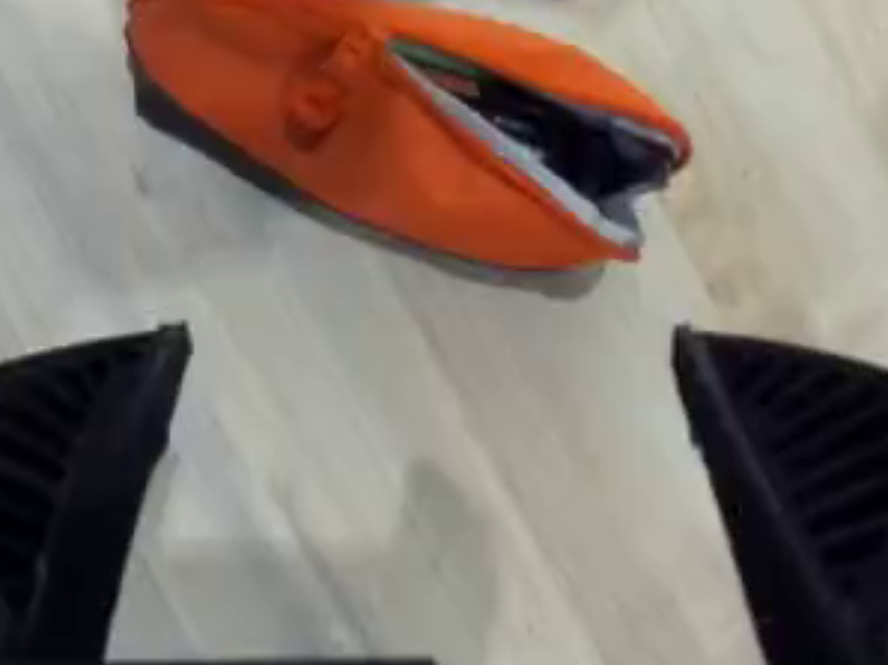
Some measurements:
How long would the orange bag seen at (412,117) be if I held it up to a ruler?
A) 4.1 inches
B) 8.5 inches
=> B
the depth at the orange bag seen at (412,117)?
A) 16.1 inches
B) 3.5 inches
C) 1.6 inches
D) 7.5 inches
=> A
